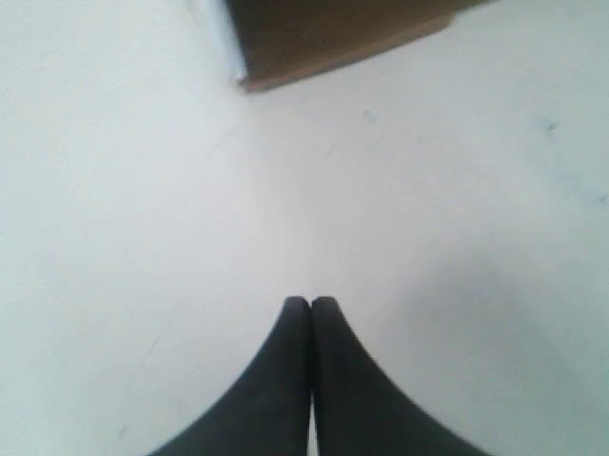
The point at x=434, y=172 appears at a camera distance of 6.9 in.
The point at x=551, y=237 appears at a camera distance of 6.5 in.
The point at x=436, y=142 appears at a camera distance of 7.2 in.
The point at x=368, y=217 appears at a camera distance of 6.6 in.
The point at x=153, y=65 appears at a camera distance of 7.6 in.
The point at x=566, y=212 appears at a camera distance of 6.7 in.
